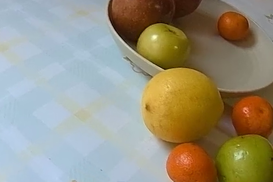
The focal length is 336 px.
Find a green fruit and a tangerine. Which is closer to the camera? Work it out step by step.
Green fruit: at (162, 44), depth ≈ 26.5 cm
Tangerine: at (232, 26), depth ≈ 35.2 cm
Compare the depths: 26.5 < 35.2
Closer to the camera: green fruit
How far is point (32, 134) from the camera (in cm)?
21.2
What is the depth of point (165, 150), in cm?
23.9
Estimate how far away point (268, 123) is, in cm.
25.4
